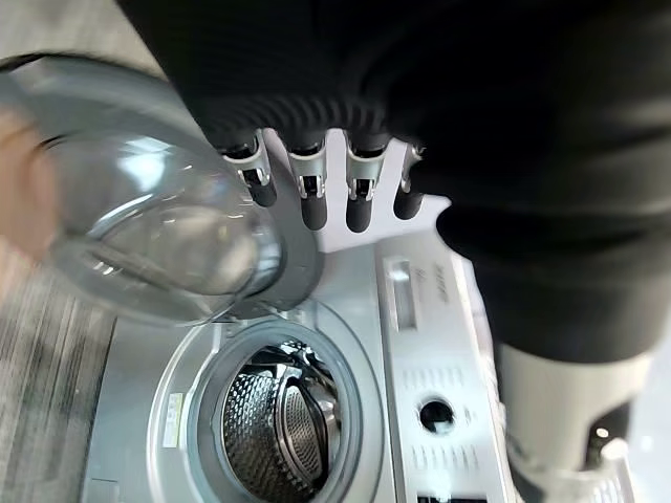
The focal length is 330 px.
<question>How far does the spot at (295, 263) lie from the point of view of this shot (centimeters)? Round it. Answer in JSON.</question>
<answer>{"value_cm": 52}</answer>
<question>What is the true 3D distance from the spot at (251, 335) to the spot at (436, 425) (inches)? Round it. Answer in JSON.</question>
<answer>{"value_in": 14}</answer>
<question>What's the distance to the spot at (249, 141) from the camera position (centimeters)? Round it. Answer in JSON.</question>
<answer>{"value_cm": 11}</answer>
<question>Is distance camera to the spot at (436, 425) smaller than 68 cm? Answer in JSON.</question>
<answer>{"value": true}</answer>
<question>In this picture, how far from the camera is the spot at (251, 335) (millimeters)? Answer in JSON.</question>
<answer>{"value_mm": 609}</answer>
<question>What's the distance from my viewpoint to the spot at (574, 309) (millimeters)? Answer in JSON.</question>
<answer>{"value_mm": 63}</answer>
